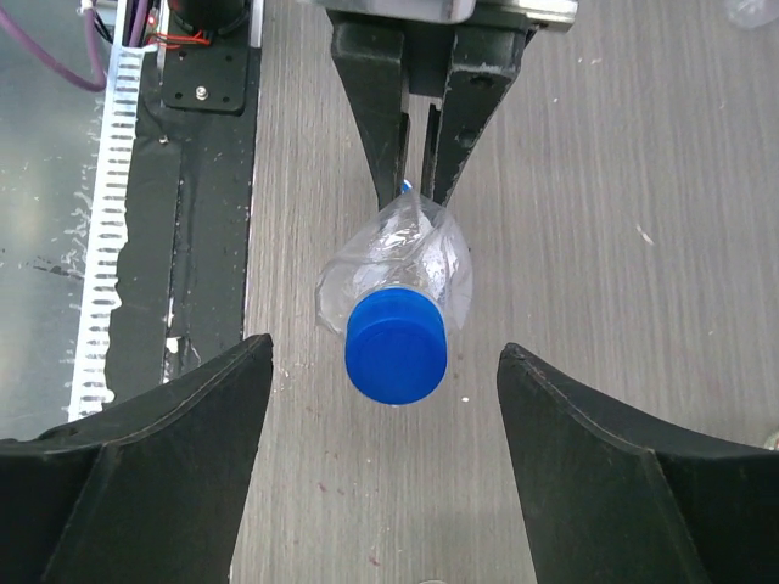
need width of the dark blue cap seen at [396, 333]
Roughly is fine. Use a full sentence.

The width of the dark blue cap seen at [396, 333] is 1 in.

At what distance from the camera does the bottle seen at [396, 291] appear? Roughly is fine. Use a full sentence.

The distance between the lens and the bottle seen at [396, 291] is 6 in.

